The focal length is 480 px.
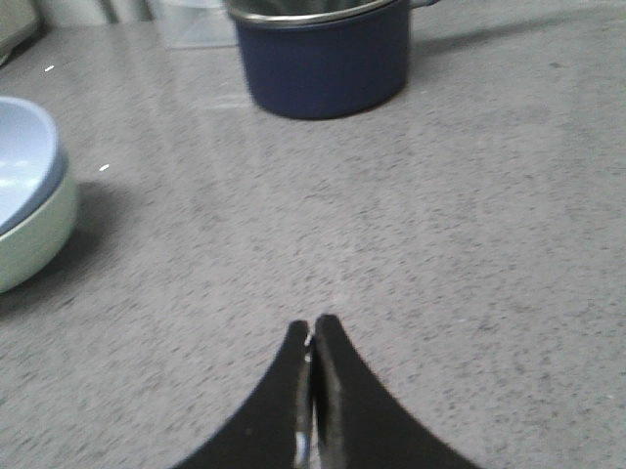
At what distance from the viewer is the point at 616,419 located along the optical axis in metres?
0.208

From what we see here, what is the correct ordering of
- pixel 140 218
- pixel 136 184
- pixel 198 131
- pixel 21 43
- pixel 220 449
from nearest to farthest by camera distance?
pixel 220 449
pixel 140 218
pixel 136 184
pixel 198 131
pixel 21 43

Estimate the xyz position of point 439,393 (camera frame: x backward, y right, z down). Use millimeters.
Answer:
(-227, 61, 80)

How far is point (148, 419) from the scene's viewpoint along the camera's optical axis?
0.775 ft

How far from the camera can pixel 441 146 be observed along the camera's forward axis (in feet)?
1.224

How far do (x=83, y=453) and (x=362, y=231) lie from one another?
194 mm

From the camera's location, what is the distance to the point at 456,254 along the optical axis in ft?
0.950

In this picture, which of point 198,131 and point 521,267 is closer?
point 521,267

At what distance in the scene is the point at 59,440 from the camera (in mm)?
235

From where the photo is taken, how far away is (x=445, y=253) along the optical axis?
0.291 metres

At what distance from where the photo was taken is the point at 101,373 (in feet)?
0.852

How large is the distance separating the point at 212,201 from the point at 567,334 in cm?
24.3

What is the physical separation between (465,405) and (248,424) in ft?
0.584

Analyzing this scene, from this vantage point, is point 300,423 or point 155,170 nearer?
point 300,423

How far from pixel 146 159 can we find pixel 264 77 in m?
0.123

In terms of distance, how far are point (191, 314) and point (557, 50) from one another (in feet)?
1.372

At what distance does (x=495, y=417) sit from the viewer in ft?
0.707

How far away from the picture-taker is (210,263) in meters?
0.310

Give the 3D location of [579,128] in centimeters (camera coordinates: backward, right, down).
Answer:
(-36.8, 20.4, -7.2)

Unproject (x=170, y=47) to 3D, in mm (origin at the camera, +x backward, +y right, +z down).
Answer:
(-590, -169, -214)

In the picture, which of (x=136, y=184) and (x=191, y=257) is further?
(x=136, y=184)

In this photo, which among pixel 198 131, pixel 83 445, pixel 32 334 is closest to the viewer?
pixel 83 445

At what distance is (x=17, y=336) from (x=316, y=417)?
0.259m
